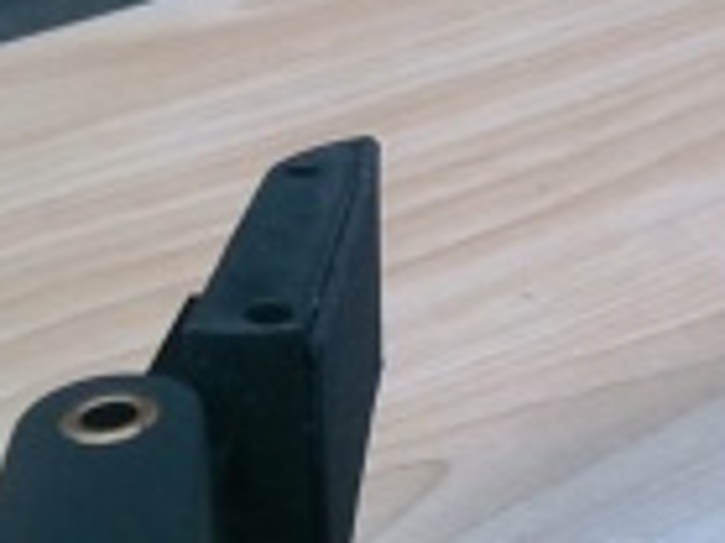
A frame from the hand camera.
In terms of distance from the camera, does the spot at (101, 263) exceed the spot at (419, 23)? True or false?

false

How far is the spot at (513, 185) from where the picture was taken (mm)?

Its depth is about 260 mm.

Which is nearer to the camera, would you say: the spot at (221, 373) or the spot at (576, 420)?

The spot at (221, 373) is nearer the lens.

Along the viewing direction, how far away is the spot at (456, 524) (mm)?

About 204 mm from the camera.

